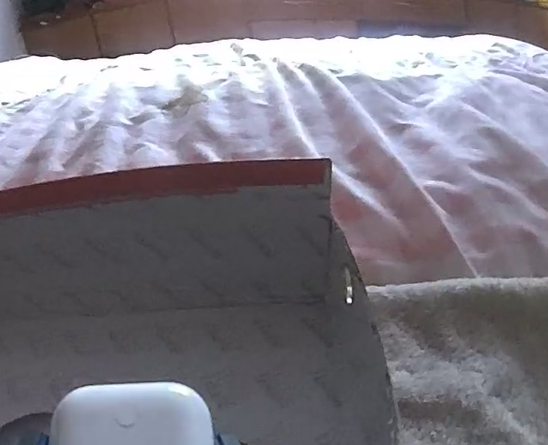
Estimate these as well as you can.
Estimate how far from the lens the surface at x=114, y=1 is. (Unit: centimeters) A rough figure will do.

~209 cm

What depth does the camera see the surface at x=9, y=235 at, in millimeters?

~210 mm

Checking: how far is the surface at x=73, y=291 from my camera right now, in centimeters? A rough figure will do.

~24 cm

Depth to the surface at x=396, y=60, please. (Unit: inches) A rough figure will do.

~40 in

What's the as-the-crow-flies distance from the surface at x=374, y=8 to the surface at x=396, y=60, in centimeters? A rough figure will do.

~132 cm

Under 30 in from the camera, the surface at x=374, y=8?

no

